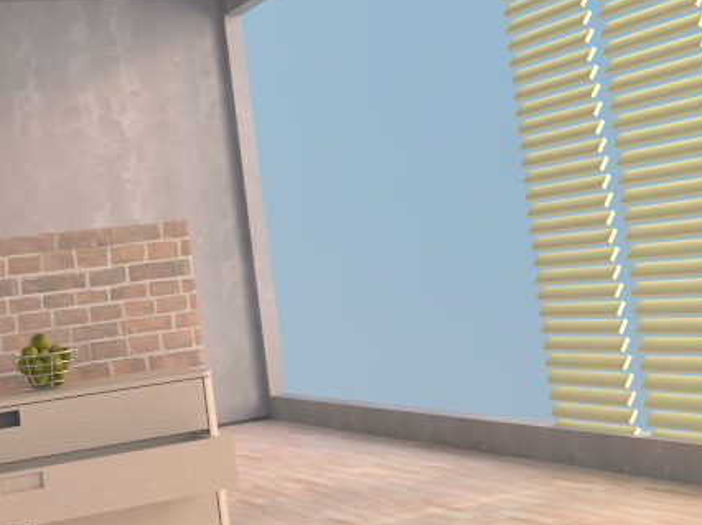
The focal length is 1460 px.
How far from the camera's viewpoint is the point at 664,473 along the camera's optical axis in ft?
16.1

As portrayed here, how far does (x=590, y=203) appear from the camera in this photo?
5198 mm

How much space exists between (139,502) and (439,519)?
1273mm

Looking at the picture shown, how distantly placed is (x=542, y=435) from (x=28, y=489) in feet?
8.16

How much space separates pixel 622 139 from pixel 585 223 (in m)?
0.38

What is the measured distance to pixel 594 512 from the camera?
4504mm

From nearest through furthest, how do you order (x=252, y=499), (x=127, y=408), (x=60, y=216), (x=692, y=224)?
1. (x=127, y=408)
2. (x=692, y=224)
3. (x=252, y=499)
4. (x=60, y=216)

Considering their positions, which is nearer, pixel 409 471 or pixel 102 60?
pixel 409 471

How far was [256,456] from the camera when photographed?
22.5ft

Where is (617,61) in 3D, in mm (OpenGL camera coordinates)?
(911, 688, -4973)

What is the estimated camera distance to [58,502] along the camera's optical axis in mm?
3702

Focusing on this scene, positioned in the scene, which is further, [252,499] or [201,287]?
[201,287]

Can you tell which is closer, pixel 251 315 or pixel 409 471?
pixel 409 471

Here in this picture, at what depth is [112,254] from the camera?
4.46 meters

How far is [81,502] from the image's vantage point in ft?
12.2

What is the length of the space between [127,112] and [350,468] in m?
3.00

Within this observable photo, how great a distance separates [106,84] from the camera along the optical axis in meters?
8.21

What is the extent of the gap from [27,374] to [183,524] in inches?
24.3

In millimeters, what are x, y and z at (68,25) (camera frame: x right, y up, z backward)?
(-1552, 1306, -8149)

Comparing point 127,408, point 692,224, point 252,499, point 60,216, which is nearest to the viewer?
point 127,408

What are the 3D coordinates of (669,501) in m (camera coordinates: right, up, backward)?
(1.00, -0.75, -4.53)

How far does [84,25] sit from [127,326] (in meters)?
4.08

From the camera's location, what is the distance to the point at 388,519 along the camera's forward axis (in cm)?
484
